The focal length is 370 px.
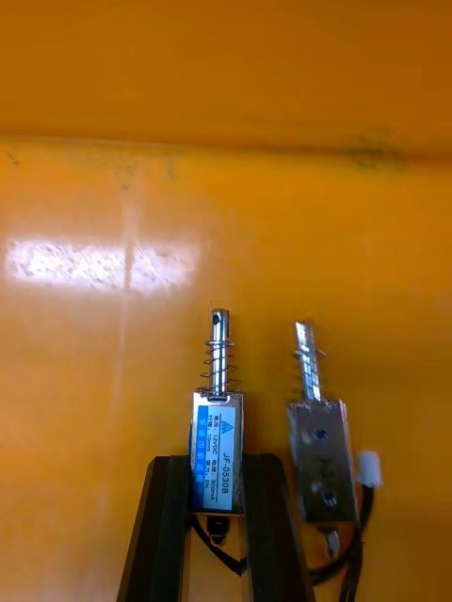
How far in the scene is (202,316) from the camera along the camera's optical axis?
0.116m

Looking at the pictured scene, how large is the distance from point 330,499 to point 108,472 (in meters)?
0.064

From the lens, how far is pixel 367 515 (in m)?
0.107

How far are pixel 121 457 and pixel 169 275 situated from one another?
0.189 ft

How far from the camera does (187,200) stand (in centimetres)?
12.0

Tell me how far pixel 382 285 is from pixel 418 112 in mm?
49

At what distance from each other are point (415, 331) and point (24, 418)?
0.123 m

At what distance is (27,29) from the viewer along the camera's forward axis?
0.266 feet

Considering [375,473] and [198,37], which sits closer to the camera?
[198,37]

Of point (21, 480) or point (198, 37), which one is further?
point (21, 480)

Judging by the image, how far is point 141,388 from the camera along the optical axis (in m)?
0.113

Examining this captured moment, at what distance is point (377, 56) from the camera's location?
8.1 centimetres

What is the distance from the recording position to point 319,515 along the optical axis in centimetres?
9.8

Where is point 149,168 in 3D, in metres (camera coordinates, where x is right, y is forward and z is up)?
(-0.022, 0.122, 0.041)

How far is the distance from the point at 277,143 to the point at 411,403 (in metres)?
0.090

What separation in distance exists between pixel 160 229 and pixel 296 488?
0.089 m

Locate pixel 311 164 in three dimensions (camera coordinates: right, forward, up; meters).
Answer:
(0.031, 0.121, 0.042)

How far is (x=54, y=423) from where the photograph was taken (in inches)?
4.44

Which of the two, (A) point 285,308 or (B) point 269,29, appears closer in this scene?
(B) point 269,29

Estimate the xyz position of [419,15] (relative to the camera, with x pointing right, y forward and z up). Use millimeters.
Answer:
(39, 71, 53)

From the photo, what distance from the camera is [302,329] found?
112 mm
